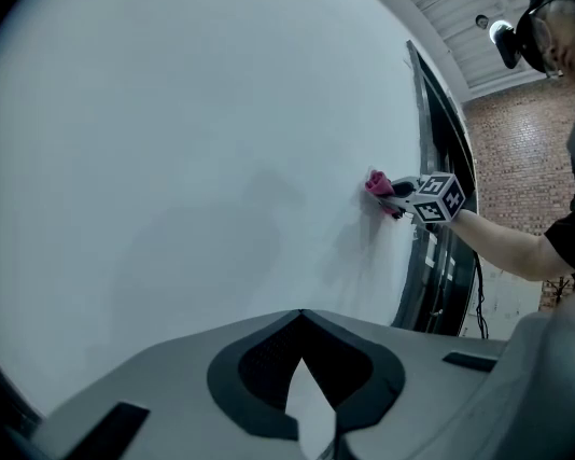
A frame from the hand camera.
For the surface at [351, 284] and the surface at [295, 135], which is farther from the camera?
surface at [351, 284]
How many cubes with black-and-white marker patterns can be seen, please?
There is one cube with black-and-white marker patterns.
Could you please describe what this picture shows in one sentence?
A wrist or gripper camera looks along a large white surface, where another gripper bearing black-and-white square markers is pressing a crumpled reddish item against it, with a person's arm and a brick wall at the right.
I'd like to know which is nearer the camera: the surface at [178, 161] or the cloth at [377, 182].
surface at [178, 161]
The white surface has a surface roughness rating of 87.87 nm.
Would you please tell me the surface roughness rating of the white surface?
The white surface has a roughness rating of 87.87 nm.
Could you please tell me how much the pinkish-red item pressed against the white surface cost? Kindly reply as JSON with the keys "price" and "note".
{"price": null, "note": "The price can't be told from the photo."}
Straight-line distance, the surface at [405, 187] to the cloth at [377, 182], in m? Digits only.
0.08
